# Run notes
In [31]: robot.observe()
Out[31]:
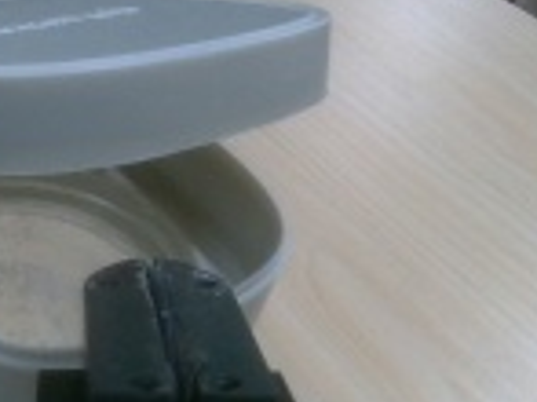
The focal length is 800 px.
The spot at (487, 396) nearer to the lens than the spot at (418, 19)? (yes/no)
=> Yes.
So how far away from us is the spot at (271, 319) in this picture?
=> 28.1 centimeters.
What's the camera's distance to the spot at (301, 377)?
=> 26.5 centimeters.
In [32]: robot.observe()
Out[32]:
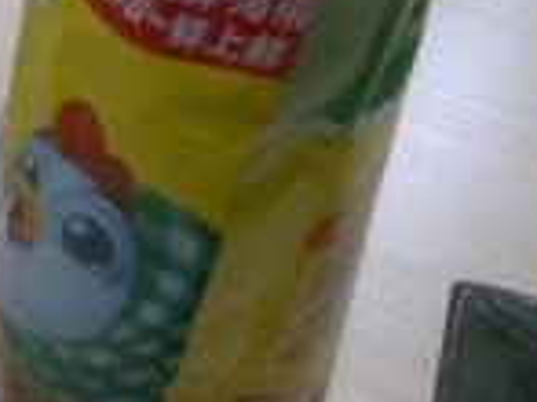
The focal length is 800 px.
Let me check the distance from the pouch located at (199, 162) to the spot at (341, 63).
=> 2.0 centimeters.
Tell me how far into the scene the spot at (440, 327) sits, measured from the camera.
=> 22.9 centimeters.
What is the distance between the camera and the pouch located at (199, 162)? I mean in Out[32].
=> 9.7 centimeters.
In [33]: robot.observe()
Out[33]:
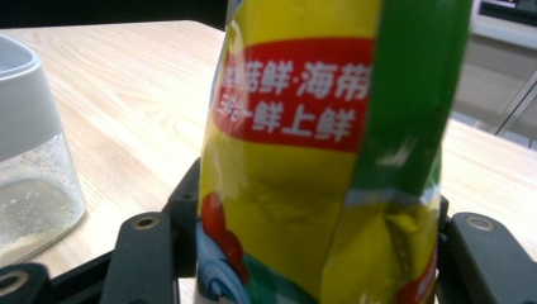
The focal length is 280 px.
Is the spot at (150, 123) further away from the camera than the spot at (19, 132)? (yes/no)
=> Yes.
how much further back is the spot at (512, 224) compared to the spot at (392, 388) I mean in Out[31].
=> 10.7 centimeters.
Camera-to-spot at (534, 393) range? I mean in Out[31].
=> 29.8 centimeters.
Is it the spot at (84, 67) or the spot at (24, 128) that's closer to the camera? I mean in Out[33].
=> The spot at (24, 128).
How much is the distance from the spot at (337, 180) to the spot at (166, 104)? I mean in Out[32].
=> 2.4 centimeters.
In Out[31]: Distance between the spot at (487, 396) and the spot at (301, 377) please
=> 6.7 centimeters.
